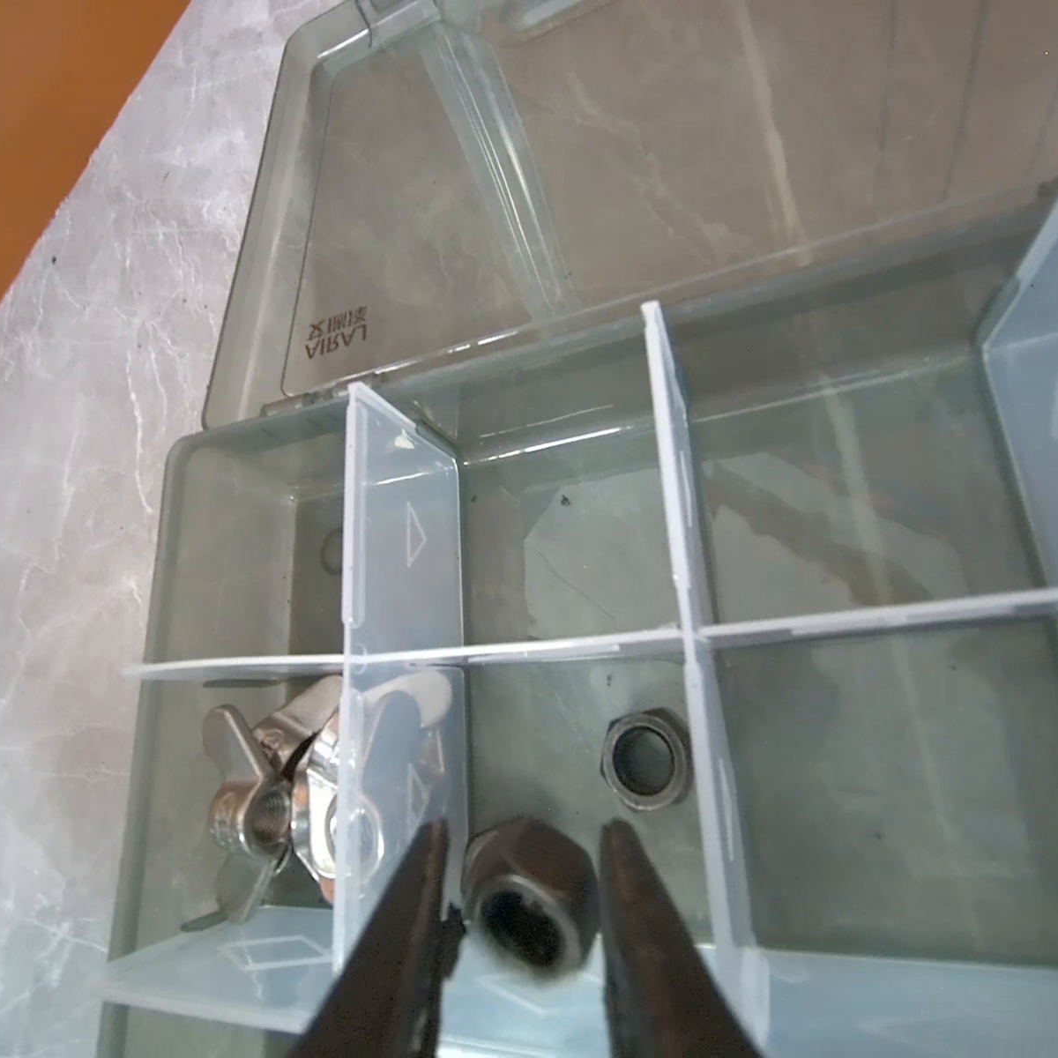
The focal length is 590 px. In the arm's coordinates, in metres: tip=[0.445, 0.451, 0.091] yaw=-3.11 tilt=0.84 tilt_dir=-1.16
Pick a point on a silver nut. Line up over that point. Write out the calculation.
Silver nut: at (644, 769)
Where the gripper would land: (605, 801)
Error right in the picture ≈ 0.008 m
Error up in the picture ≈ 0.006 m
Picture right, in the arm's axes = (cos(yaw), sin(yaw)) = (cos(-3.11), sin(-3.11)) = (-1.000, -0.032)
Picture up, in the arm's axes = (-sin(yaw), cos(yaw)) = (0.032, -1.000)
Move = error right × picture right + error up × picture up = 0.008 × (-1.000, -0.032) + 0.006 × (0.032, -1.000) = (-0.008, -0.006) m
Goal = tip + move = (0.445, 0.451) + (-0.008, -0.006) = (0.437, 0.445) m
Length of the move = √((-0.008)² + (-0.006)²) = 0.010 m
Already lined up (within 0.02 m)? 0.010 < 0.02, so yes
